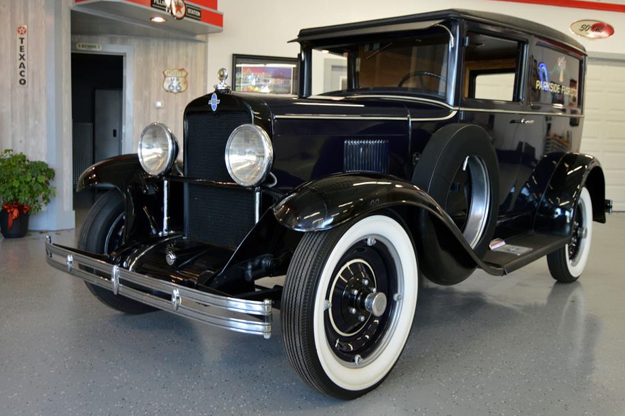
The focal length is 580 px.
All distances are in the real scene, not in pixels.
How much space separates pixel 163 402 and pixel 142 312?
1.06 metres

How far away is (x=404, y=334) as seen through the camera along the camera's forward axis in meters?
2.44

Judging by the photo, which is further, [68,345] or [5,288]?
[5,288]

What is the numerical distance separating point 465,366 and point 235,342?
3.61 ft

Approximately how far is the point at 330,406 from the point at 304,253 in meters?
0.62

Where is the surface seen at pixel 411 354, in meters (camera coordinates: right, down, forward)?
(0.47, 0.70, 2.72)

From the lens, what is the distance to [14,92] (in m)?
5.56

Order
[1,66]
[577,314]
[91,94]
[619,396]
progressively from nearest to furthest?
[619,396] < [577,314] < [1,66] < [91,94]

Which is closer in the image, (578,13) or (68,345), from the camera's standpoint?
(68,345)

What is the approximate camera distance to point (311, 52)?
3.77 metres

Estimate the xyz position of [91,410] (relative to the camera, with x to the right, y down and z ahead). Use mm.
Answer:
(-807, 742, 2118)

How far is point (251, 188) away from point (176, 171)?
74 centimetres

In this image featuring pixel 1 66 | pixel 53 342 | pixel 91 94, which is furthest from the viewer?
pixel 91 94

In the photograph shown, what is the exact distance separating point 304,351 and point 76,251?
1.19 m

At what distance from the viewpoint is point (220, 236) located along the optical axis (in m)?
2.68

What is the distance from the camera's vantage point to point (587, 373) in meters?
2.56

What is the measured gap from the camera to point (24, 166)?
17.6 ft

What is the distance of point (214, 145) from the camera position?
2.65 m

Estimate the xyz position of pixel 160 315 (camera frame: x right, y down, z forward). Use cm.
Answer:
(-85, 60, 321)

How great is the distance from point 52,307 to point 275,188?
5.60 ft

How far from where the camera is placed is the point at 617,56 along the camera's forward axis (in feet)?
26.8

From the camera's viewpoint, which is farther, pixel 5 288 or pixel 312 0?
pixel 312 0

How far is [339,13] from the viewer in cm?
768
